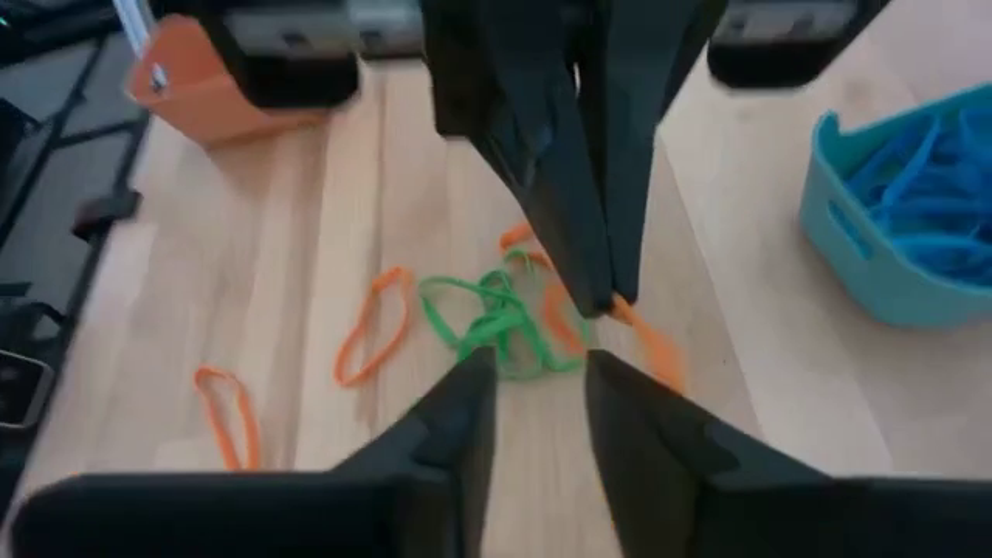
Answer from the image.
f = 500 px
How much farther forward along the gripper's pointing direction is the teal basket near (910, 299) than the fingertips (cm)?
9.1
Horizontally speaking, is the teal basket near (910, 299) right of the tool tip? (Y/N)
Y.
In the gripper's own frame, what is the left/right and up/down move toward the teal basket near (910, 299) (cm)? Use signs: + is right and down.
(15.7, 2.2)
